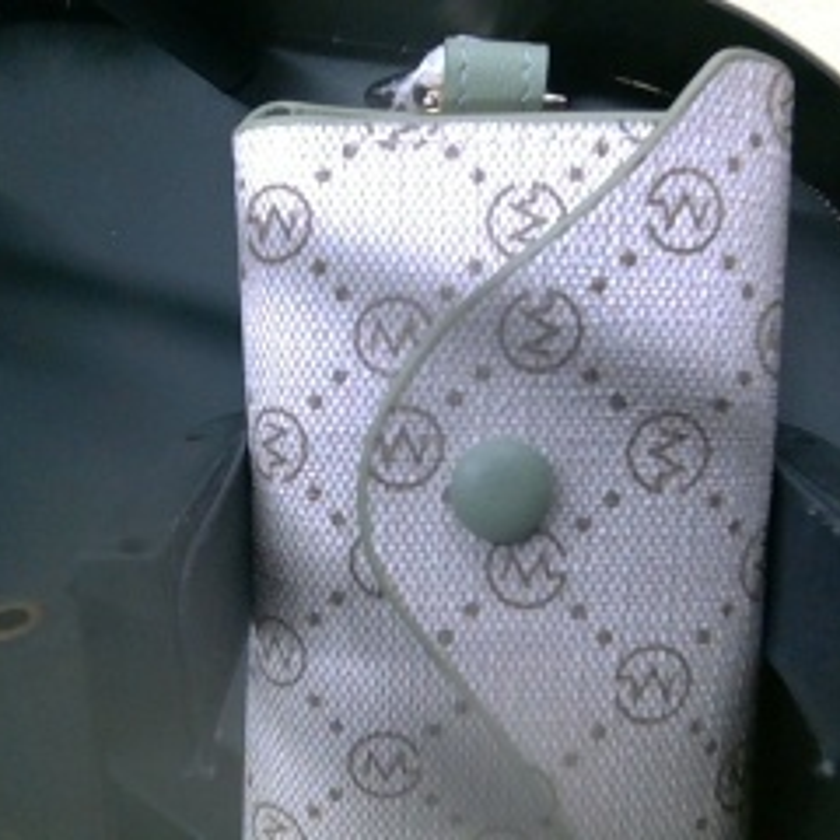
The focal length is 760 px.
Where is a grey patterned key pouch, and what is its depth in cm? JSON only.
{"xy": [516, 474], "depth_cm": 7.3}
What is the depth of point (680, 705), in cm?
7.7
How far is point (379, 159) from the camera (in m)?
0.07
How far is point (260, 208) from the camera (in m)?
0.07
